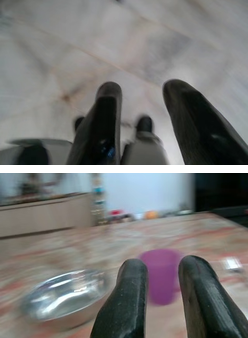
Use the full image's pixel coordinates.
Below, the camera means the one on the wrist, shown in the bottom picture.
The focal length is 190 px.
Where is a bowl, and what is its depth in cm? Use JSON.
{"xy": [66, 296], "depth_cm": 33.3}
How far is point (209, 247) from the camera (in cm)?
54.6
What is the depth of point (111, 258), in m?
0.542
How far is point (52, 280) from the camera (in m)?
0.342
